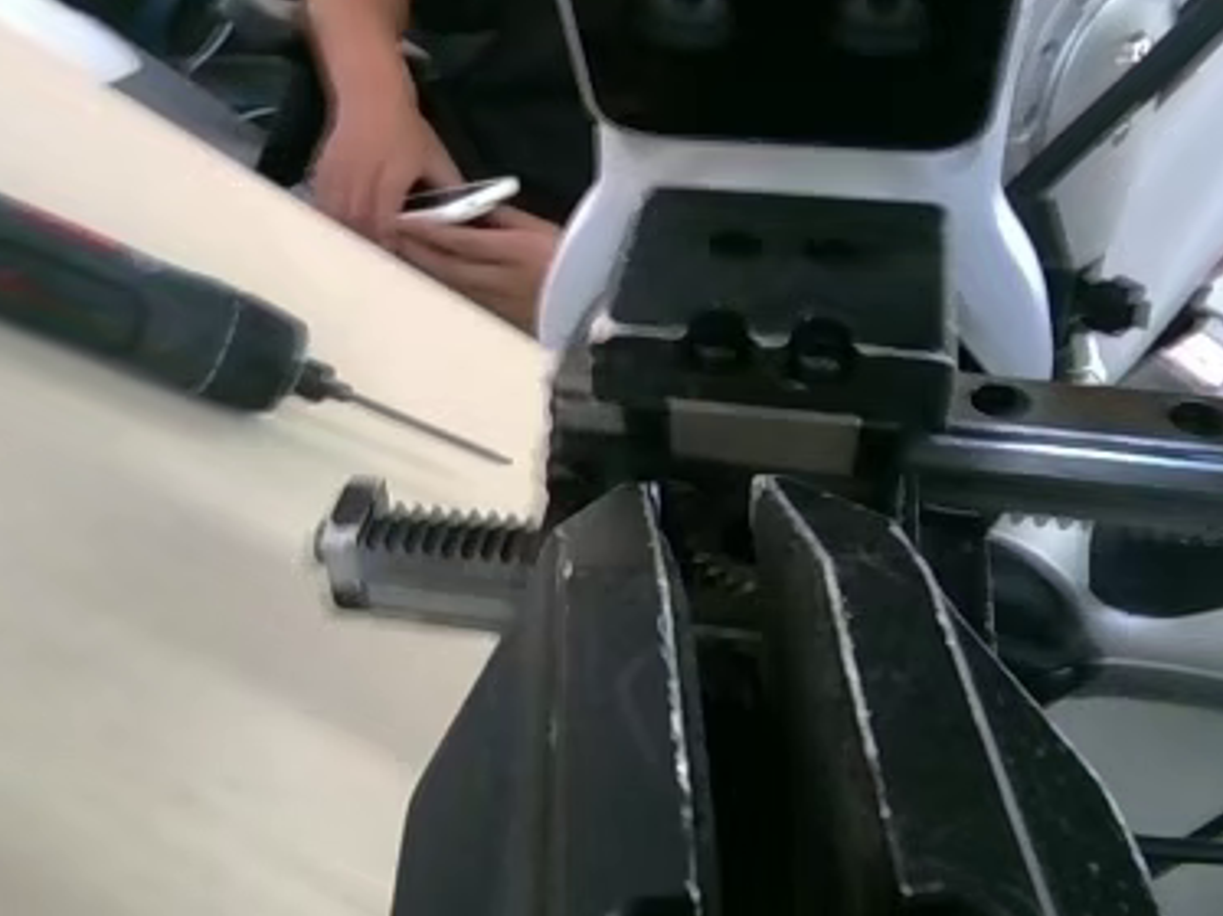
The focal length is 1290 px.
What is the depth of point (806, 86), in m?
0.126
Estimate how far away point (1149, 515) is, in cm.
12.9
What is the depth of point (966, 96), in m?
0.127
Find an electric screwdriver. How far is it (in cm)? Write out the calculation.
Pixel: (17, 279)
Edge pixels: (114, 362), (154, 262)
Size in pixels = √((154 − 114)² + (362 − 262)²) = 108 px
Actual size ≈ 3.6 cm
Distance = focal length × actual size / size in pixels = 1290 × 3.6 / 108 = 43.0 cm
